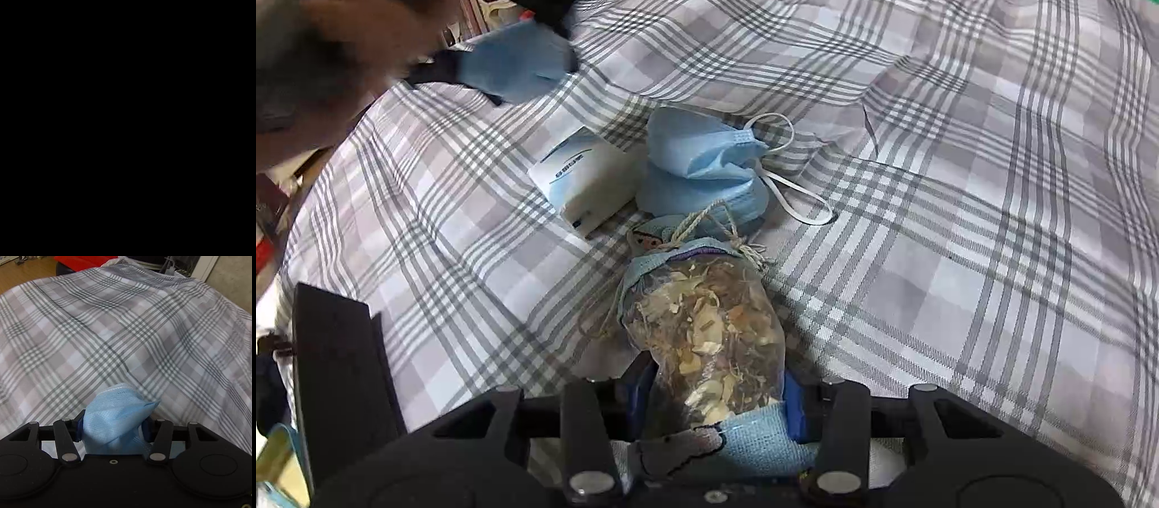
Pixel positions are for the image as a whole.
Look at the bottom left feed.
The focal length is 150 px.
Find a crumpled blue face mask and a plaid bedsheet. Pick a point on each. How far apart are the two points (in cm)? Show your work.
Crumpled blue face mask: at (118, 418), depth ≈ 11.1 cm
Plaid bedsheet: at (92, 338), depth ≈ 24.3 cm
Gap across the image ≈ 10.6 cm
Depth gap = 24.3 − 11.1 = 13.2 cm
Distance = √(gap across the image² + depth gap²) = √(10.6² + 13.2²) = 16.9 cm
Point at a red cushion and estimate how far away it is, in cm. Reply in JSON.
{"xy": [84, 257], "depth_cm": 63.5}
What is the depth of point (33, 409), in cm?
20.7
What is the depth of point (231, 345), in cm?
28.2
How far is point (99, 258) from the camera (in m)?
0.63
